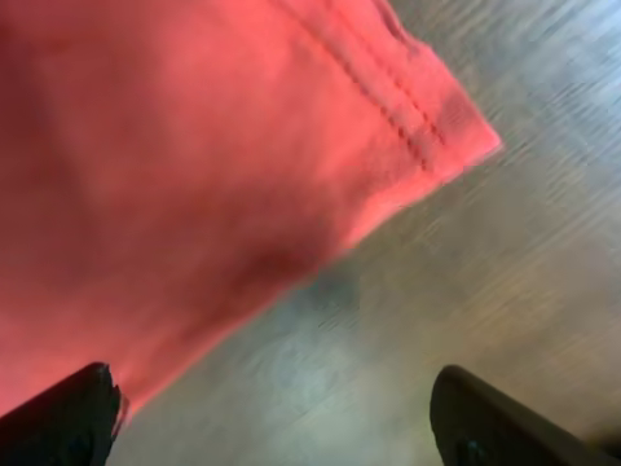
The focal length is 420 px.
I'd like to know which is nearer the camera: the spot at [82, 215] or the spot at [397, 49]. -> Pretty sure it's the spot at [397, 49].
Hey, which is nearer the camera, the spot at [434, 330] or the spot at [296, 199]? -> It looks like the spot at [296, 199] is nearer.
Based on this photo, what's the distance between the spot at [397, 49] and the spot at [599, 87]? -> Estimated: 4.1 centimetres.
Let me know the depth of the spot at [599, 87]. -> Its depth is about 8.9 centimetres.
